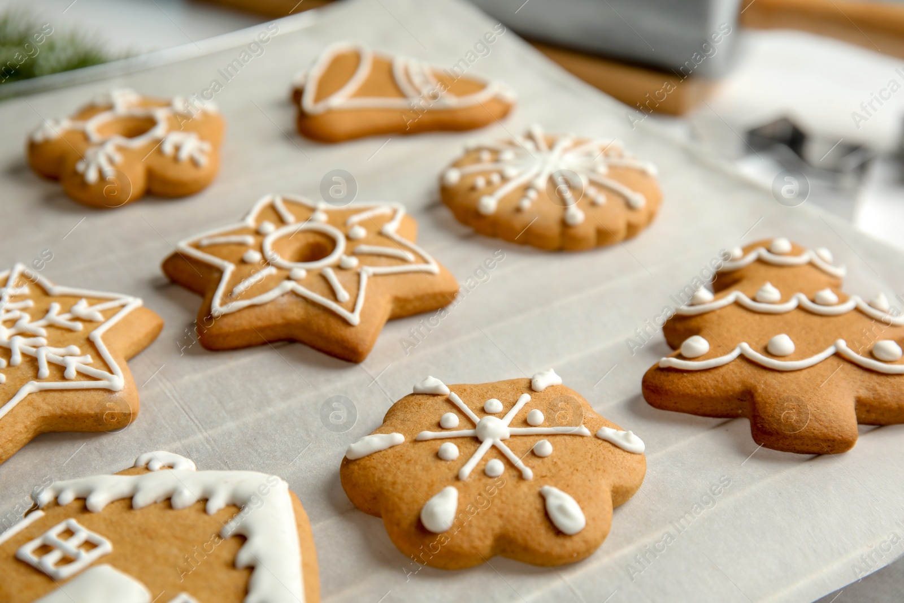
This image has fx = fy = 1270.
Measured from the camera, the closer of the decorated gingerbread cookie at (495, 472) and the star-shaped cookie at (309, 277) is the decorated gingerbread cookie.
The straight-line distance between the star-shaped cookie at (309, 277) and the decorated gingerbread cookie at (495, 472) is 0.086 metres.
